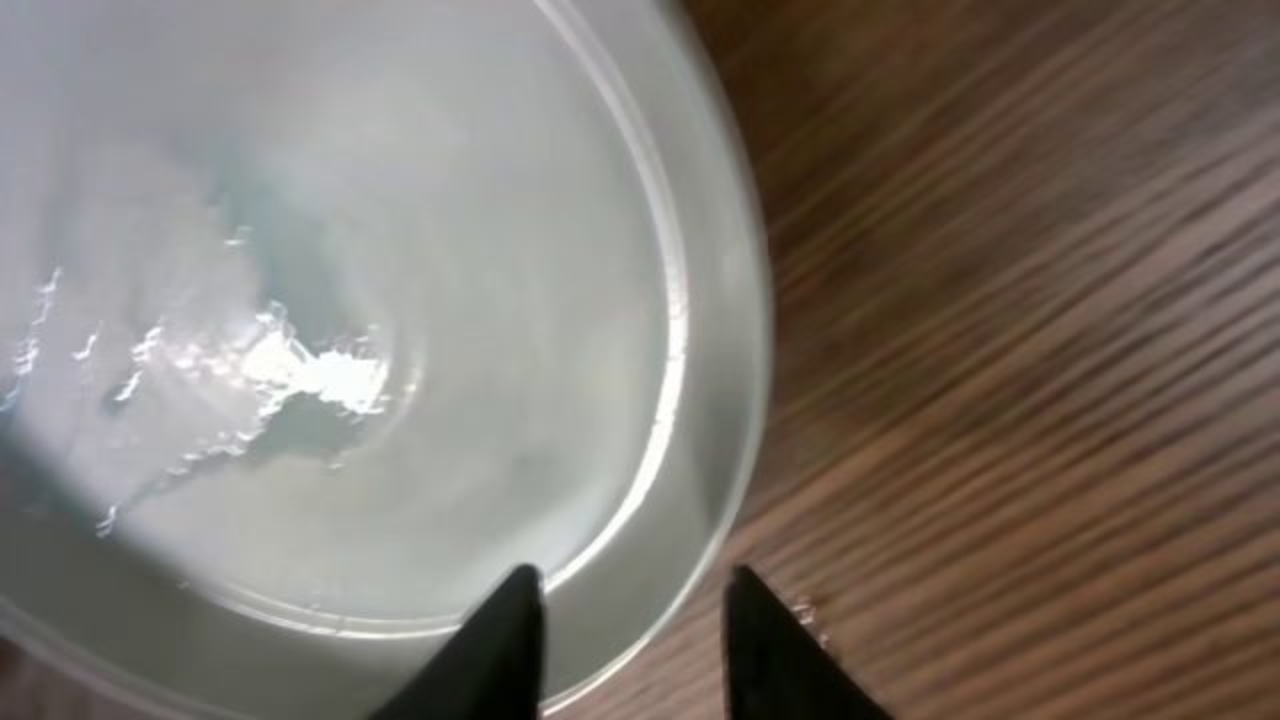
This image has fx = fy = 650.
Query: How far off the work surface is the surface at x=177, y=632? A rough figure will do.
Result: 2 cm
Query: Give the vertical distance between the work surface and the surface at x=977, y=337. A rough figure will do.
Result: 0 cm
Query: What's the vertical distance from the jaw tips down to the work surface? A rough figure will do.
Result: 4 cm
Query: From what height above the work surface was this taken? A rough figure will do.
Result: 12 cm
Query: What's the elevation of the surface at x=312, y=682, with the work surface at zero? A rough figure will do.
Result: 2 cm
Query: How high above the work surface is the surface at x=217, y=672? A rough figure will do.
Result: 2 cm
